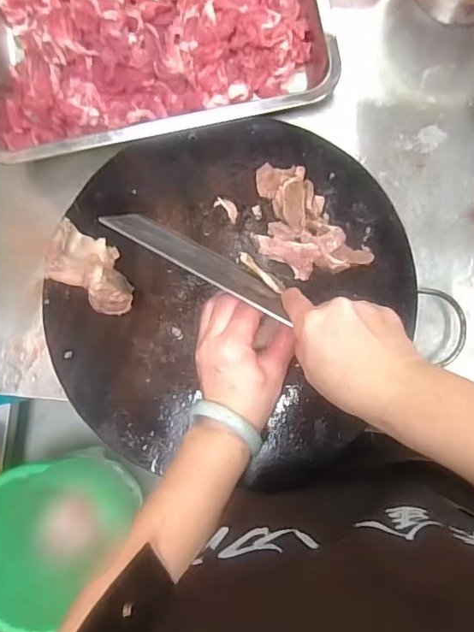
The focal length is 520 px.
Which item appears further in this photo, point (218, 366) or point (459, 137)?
point (459, 137)

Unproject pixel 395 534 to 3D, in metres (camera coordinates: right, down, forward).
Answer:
(0.079, 0.108, 0.252)

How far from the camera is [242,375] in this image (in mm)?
399

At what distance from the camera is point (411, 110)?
501 millimetres

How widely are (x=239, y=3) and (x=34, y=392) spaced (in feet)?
1.405

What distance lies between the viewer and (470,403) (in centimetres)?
30.1

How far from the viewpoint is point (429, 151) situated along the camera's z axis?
1.612ft

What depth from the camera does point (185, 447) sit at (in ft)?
1.364

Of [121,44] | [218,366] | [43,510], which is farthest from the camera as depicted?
[43,510]

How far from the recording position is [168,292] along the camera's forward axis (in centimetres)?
47.9

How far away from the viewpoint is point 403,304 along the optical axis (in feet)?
1.463

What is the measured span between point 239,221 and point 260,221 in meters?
0.020

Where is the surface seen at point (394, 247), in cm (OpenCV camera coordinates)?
(14.1, -6.1, 45.6)

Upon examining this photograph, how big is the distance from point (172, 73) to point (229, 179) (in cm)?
11.1

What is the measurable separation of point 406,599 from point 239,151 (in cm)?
38.2

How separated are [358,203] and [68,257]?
0.263 metres

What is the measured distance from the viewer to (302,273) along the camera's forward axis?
0.468 m

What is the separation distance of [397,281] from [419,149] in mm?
142

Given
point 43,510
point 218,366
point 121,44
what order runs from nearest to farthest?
point 218,366 → point 121,44 → point 43,510

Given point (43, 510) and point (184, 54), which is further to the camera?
point (43, 510)

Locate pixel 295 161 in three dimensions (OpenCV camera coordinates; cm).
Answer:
(5.4, -14.2, 47.2)

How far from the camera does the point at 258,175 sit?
1.546 feet
